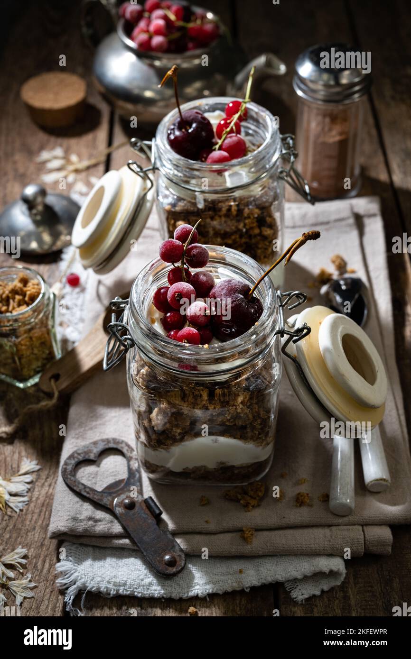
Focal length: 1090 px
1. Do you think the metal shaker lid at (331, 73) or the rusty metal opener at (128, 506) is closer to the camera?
rusty metal opener
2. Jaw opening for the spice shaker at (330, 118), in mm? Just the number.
49
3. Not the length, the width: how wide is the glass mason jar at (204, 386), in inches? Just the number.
3.3
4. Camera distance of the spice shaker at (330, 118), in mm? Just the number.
823
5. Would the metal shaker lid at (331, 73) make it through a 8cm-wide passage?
Yes
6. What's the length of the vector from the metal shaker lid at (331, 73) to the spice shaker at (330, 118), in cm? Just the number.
3.9
